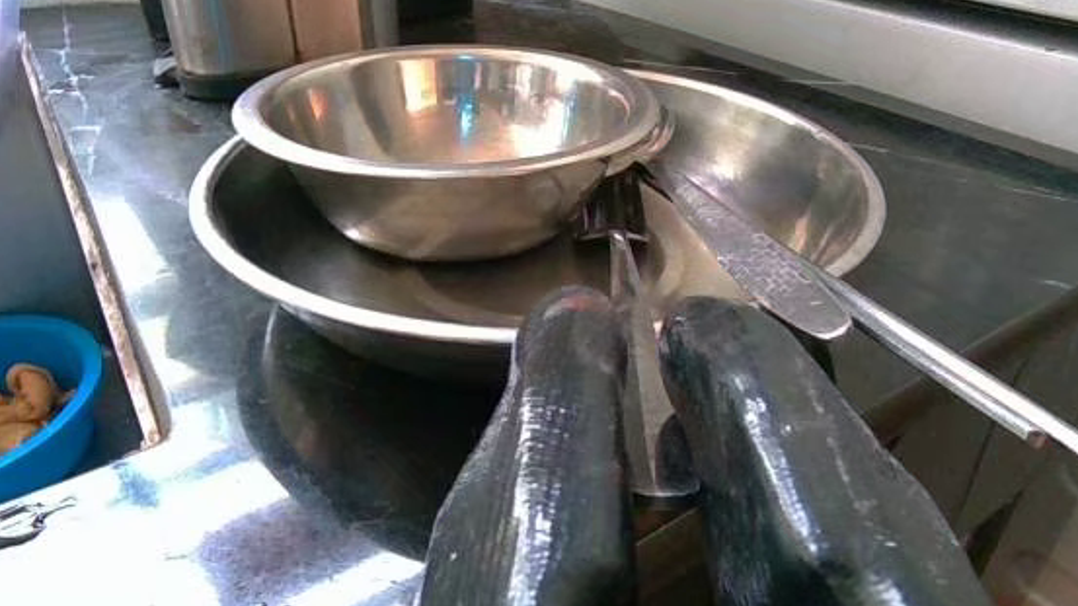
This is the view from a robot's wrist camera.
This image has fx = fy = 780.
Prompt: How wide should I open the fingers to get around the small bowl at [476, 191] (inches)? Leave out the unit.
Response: 3.6

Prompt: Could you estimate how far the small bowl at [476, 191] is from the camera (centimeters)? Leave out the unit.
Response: 18.9

